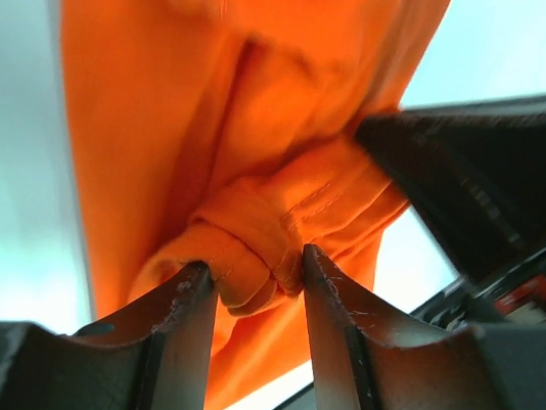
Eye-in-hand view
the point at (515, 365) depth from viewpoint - 0.032 metres.
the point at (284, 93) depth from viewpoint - 0.136 metres.
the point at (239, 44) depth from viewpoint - 0.129 metres.
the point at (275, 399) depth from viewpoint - 0.326 metres.
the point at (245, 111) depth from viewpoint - 0.136 metres.
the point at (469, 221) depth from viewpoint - 0.138 metres.
